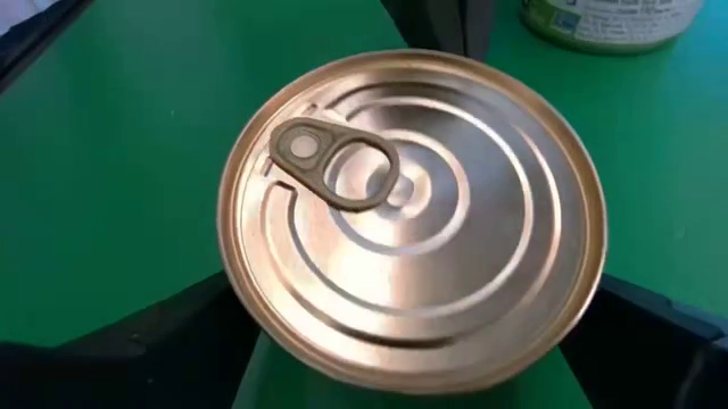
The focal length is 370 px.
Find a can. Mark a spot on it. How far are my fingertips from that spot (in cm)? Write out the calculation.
Where the fingertips would meet: at (403, 268), depth ≈ 10.9 cm
Can: at (411, 227), depth ≈ 8.7 cm
Ahead = object depth - fingertip depth = 8.7 - 10.9 = -2.2 cm
Right of the fingertips ≈ 0.0 cm
Down from the fingertips ≈ -1.3 cm
Straight-line distance = √(ahead² + right² + down²) = √((-2.2)² + 0.0² + (-1.3)²) = 2.6 cm
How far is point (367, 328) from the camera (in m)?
0.076
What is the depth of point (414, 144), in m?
0.094
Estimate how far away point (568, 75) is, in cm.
19.0
